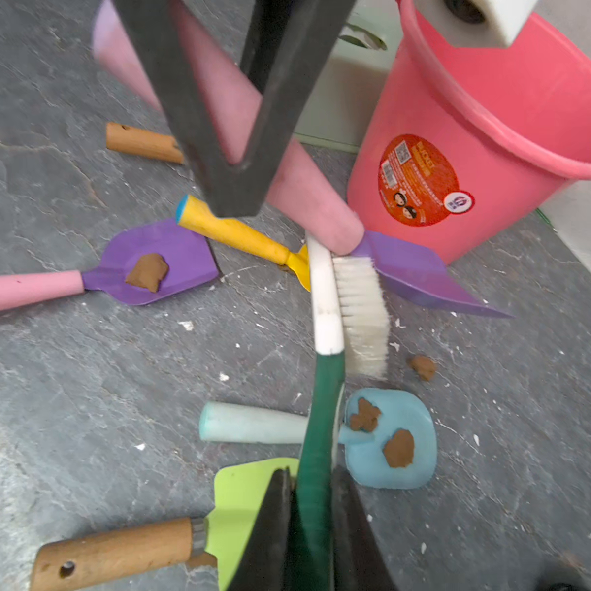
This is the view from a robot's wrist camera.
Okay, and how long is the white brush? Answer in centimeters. 4.4 cm, roughly.
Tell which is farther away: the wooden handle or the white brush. That would be the wooden handle.
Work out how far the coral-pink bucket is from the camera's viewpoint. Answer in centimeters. About 20.2 cm.
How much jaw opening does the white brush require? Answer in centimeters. 1.6 cm
